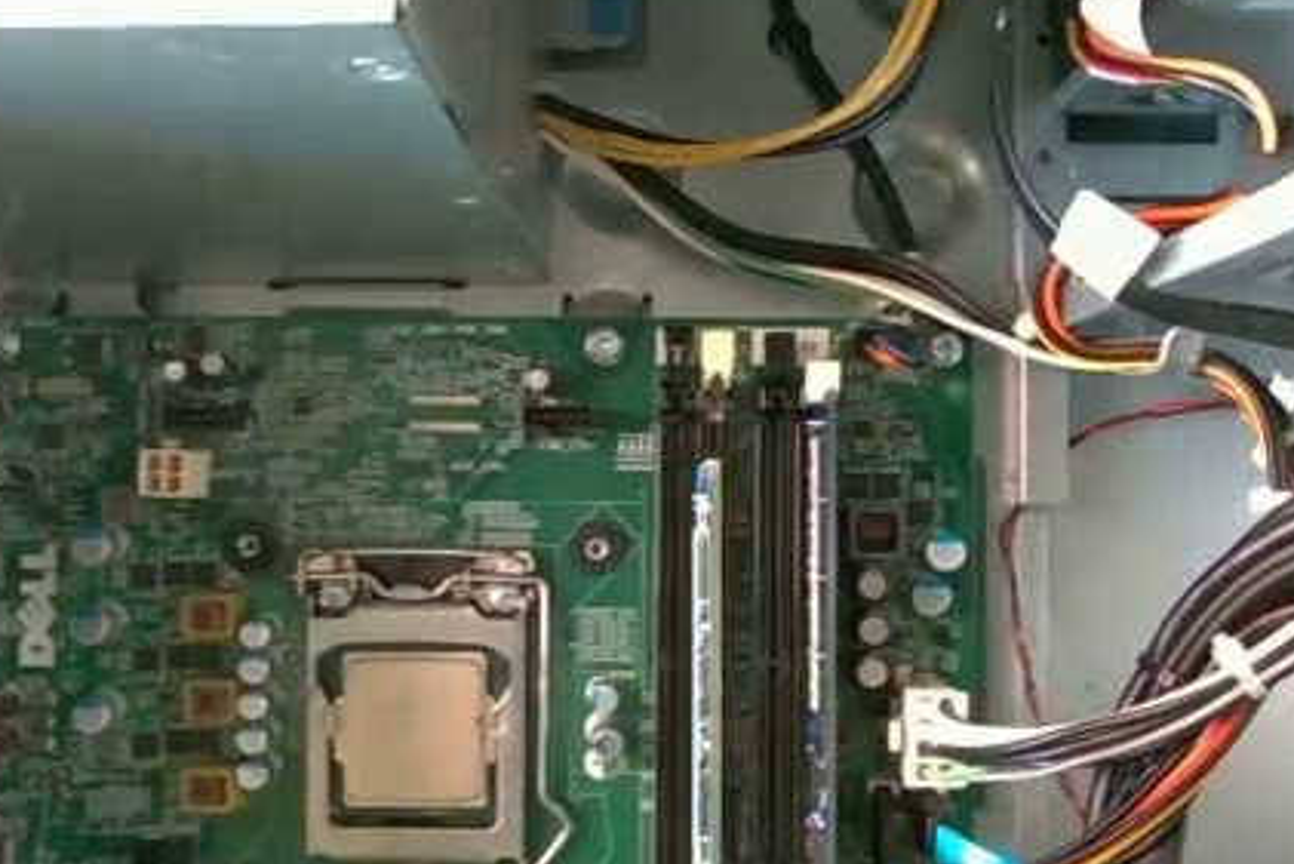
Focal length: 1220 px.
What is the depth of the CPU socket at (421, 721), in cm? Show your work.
True size: about 4.7 cm
Edges: (308, 721), (533, 721)
Apparent size = 533 - 308 = 225 px
Depth = focal length * true size / apparent size = 1220 * 4.7 / 225 = 25.5 cm
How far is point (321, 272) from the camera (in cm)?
26.2
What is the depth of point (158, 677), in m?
0.263
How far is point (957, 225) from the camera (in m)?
0.274
